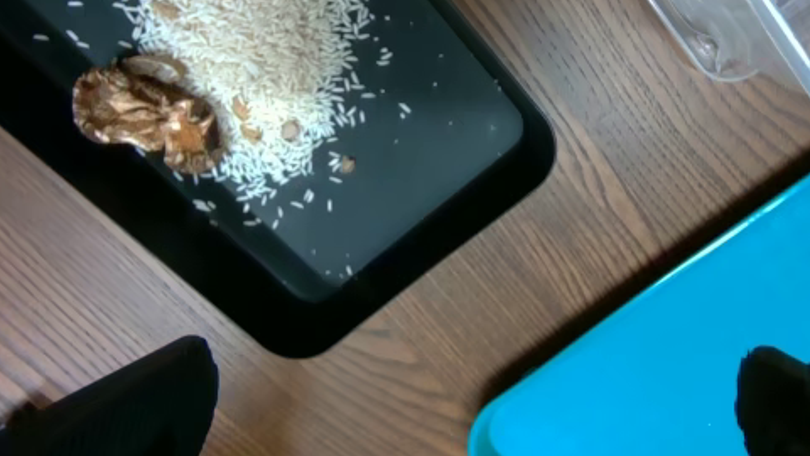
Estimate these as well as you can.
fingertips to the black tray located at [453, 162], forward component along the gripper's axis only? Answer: 19.8 cm.
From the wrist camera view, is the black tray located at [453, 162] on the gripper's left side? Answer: Yes.
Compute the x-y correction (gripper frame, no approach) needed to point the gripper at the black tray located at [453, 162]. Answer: 1.5 cm left / 5.2 cm down.
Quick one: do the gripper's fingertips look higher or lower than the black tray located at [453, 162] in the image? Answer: Lower.
